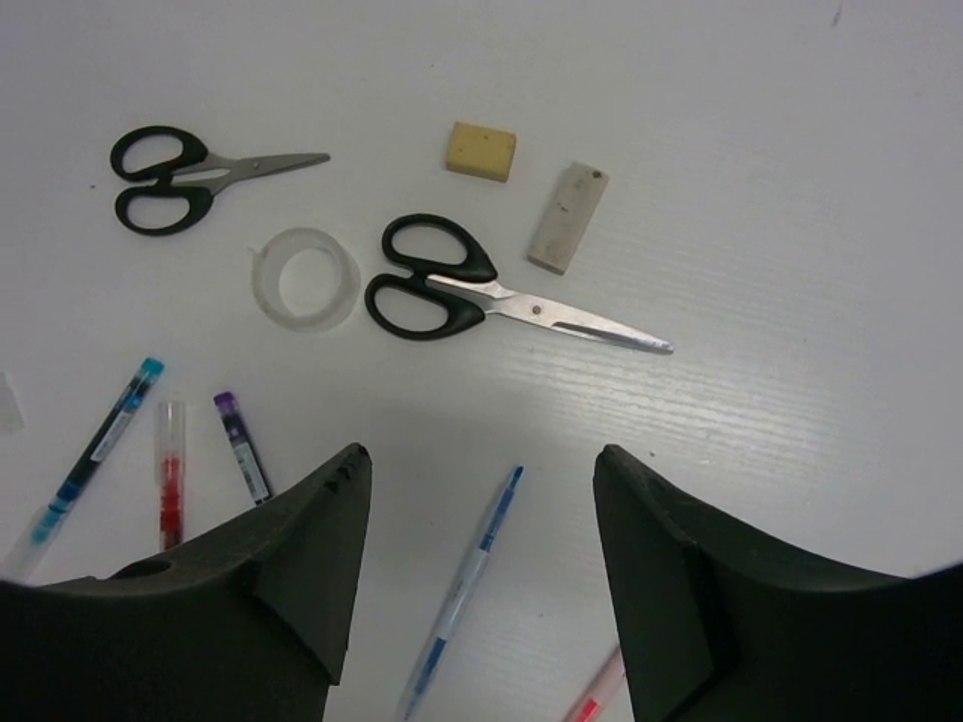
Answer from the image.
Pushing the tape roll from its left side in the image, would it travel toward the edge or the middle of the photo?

The middle.

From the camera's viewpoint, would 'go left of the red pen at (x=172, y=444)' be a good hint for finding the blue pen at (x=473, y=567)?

No.

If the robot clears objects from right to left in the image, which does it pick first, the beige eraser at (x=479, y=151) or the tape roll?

The beige eraser.

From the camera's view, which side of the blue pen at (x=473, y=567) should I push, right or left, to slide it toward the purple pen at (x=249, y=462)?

Right.

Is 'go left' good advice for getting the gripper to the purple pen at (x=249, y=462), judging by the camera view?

Yes.

